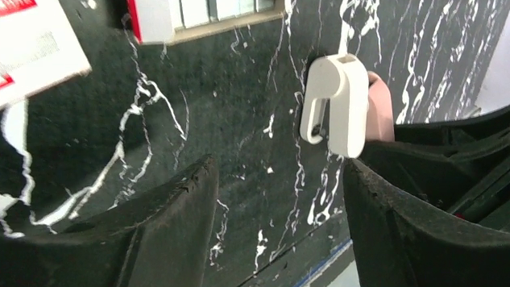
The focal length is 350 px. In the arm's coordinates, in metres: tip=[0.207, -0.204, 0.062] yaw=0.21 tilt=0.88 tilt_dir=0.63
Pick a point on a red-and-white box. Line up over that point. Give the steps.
Red-and-white box: pixel (16, 53)
Where the gripper would land: (206, 120)
Error right in the picture: about -0.068 m
Error up in the picture: about 0.060 m
Picture right, in the arm's axes = (cos(yaw), sin(yaw)) = (cos(0.21), sin(0.21)) = (0.978, 0.208)
Picture up, in the arm's axes = (-sin(yaw), cos(yaw)) = (-0.208, 0.978)
Move = error right * picture right + error up * picture up = -0.068 * (0.978, 0.208) + 0.060 * (-0.208, 0.978) = (-0.079, 0.045) m
Goal = tip + move = (0.207, -0.204) + (-0.079, 0.045) = (0.128, -0.159) m
Length of the move = sqrt((-0.079)^2 + 0.045^2) = 0.091 m
Lined up already (within 0.02 m)? 0.091 >= 0.02, so no
